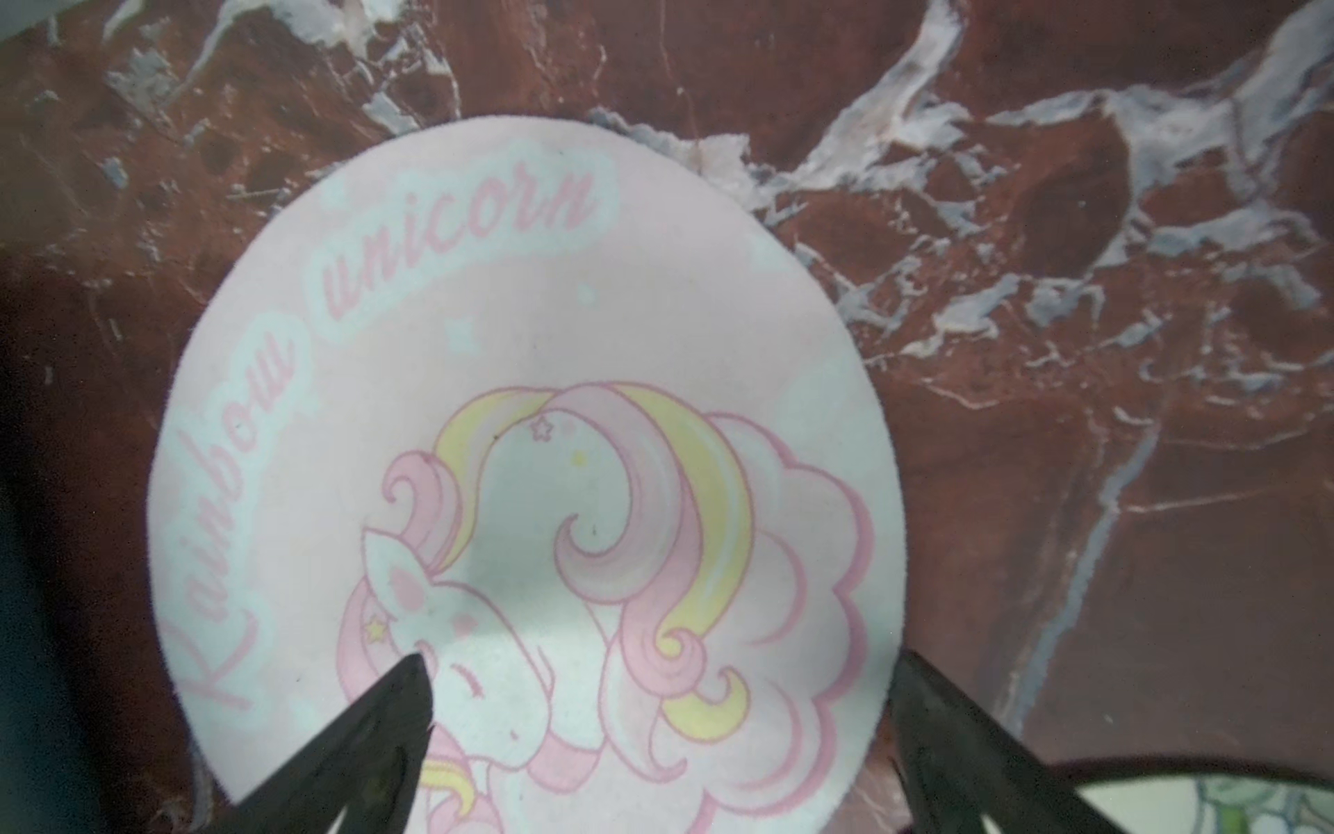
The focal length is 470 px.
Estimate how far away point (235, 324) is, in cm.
11.6
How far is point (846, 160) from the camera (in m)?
0.097
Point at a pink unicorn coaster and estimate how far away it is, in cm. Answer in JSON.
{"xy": [525, 450], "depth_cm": 10.7}
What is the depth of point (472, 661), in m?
0.109
